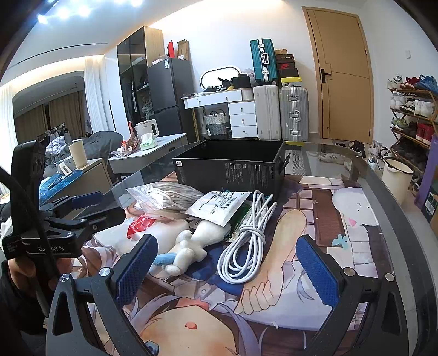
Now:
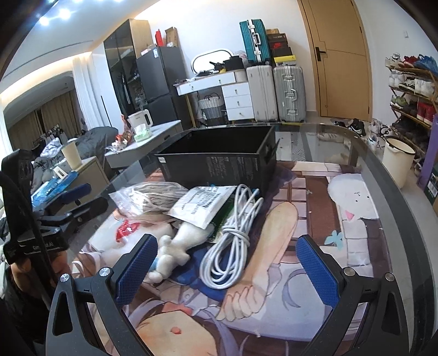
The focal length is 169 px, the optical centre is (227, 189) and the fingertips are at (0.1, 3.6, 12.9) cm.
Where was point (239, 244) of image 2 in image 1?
[256, 241]
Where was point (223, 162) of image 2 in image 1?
[241, 169]
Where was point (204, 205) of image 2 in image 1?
[222, 206]
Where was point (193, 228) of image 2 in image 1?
[212, 226]
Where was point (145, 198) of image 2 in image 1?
[165, 195]
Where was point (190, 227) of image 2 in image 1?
[209, 225]
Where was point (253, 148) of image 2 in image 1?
[269, 158]
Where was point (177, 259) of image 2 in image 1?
[196, 254]
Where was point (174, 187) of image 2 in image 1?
[190, 190]
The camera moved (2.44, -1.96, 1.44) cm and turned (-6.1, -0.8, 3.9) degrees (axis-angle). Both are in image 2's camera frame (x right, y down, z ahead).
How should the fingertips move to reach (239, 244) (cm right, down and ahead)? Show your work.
Same point in image 1: (256, 241)
Lens distortion: small
Without the rotation = (256, 241) rotated by (6.1, 0.8, -3.9) degrees = (260, 220)
Shift in y = 220 - 244 = -24 px
Pixels from centre = 220 - 189 = 31 px
Depth = (focal length · move down - pixels from centre · move ahead) / shift = (169 · (-1.96) - 31 · 1.44) / (-24) = (-331.24 - 44.64) / (-24) = -375.88 / (-24) = 15.7 cm
Right of the camera ≈ 1.2 cm
Down from the camera ≈ 5.3 cm
Offset = (right, down, depth) - fingertips = (1.2, 5.3, 15.7) - (0.1, 3.6, 12.9) = (1.1, 1.7, 2.8) cm
Between the fingers? no
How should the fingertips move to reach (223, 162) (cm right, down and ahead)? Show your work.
Same point in image 1: (241, 169)
Lens distortion: small
Without the rotation = (241, 169) rotated by (6.1, 0.8, -3.9) degrees = (242, 149)
Shift in x = 242 - 223 = 19 px
Pixels from centre = 242 - 227 = 15 px
Depth = (focal length · move right - pixels from centre · move ahead) / shift = (169 · 2.44 - 15 · 1.44) / 19 = (412.36 - 21.6) / 19 = 390.76 / 19 = 20.6 cm
Right of the camera = (x - centre x) · depth / focal length = (223 - 227) · 20.6 / 169 = -0.5 cm
Down from the camera = (y - centre y) · depth / focal length = (162 - 189) · 20.6 / 169 = -3.3 cm
Offset = (right, down, depth) - fingertips = (-0.5, -3.3, 20.6) - (0.1, 3.6, 12.9) = (-0.6, -6.9, 7.7) cm
Between the fingers? no
